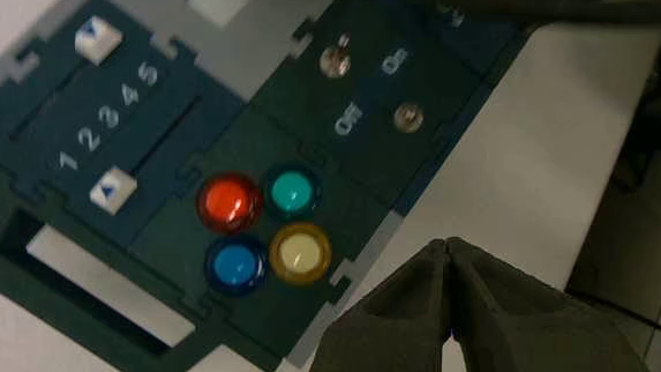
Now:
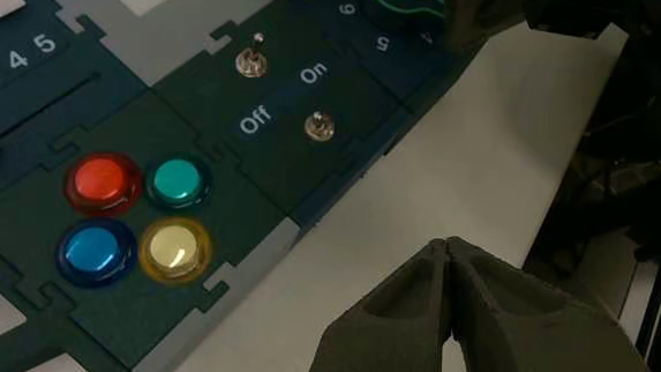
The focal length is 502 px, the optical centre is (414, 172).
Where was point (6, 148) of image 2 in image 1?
[142, 182]
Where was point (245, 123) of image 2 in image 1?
[339, 124]
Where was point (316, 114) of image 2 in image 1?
[404, 105]
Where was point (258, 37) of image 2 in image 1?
[343, 41]
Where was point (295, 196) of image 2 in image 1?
[395, 190]
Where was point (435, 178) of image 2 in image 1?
[509, 131]
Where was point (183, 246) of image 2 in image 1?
[307, 250]
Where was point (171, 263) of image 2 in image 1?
[300, 267]
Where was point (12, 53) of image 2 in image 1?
[123, 87]
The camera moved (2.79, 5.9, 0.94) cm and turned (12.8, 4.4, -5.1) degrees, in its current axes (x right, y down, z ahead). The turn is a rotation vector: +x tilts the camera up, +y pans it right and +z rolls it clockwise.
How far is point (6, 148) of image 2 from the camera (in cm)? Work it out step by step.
Same point in image 1: (142, 182)
Lens distortion: small
With the camera's turn undone = (142, 182) rotated by (-12.8, -4.4, 5.1) degrees = (77, 271)
Parallax in y = 271 - 148 = 123 px
Pixels from centre = 271 - 172 = 99 px
Depth = (focal length × move down - pixels from centre × move ahead) / parallax = (502 × 5.9 - 99 × 0.94) / 123 = (2961.8 - 93.06) / 123 = 2868.74 / 123 = 23.3 cm
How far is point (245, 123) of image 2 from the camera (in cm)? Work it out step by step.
Same point in image 1: (339, 124)
Lens distortion: small
With the camera's turn undone = (339, 124) rotated by (-12.8, -4.4, 5.1) degrees = (298, 228)
Parallax in y = 228 - 123 = 105 px
Pixels from centre = 228 - 172 = 56 px
Depth = (focal length × move down - pixels from centre × move ahead) / parallax = (502 × 5.9 - 56 × 0.94) / 105 = (2961.8 - 52.64) / 105 = 2909.16 / 105 = 27.7 cm
